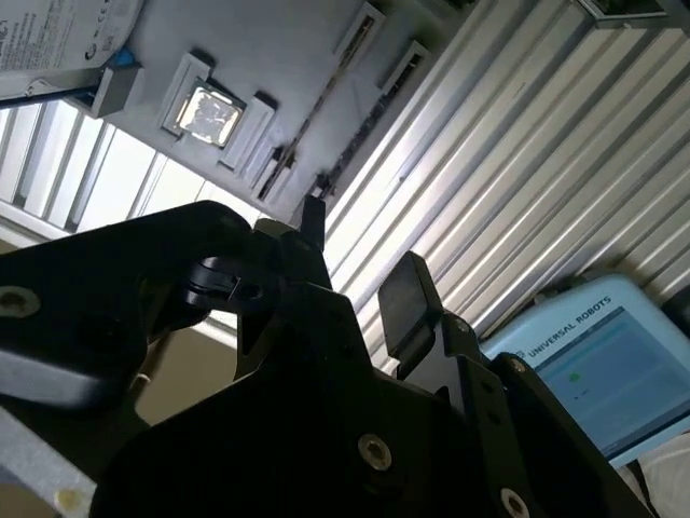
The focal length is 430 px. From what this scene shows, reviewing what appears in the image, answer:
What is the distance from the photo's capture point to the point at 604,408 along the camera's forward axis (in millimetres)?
402

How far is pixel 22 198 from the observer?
12.82 inches

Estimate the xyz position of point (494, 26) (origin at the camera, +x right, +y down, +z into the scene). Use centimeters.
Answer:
(9.7, -15.0, 27.3)

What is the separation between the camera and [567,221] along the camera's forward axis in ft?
1.120

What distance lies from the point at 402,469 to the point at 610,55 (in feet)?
1.065

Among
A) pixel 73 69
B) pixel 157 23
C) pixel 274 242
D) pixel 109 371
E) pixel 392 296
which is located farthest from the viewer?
pixel 157 23

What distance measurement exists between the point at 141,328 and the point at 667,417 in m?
0.500

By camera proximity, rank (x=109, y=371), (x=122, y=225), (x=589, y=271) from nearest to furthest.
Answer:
(x=109, y=371) → (x=122, y=225) → (x=589, y=271)

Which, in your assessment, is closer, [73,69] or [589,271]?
[73,69]

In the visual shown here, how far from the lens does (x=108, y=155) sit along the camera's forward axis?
0.311 m

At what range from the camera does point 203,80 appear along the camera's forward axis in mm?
273

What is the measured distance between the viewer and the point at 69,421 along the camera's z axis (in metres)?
0.061

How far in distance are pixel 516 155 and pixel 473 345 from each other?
24.4cm

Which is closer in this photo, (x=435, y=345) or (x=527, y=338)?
(x=435, y=345)

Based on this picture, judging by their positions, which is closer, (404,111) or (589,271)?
(404,111)

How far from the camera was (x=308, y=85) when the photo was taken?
0.927 feet

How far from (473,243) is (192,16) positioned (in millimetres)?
258

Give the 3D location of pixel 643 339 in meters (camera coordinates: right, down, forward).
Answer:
(0.255, 0.069, 0.360)

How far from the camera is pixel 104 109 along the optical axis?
0.850 ft

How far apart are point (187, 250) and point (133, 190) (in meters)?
0.270

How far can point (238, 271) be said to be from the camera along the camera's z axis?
9.7 centimetres

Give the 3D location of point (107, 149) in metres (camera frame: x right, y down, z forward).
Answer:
(-0.173, -0.079, 0.308)

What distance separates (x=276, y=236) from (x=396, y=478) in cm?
7.2
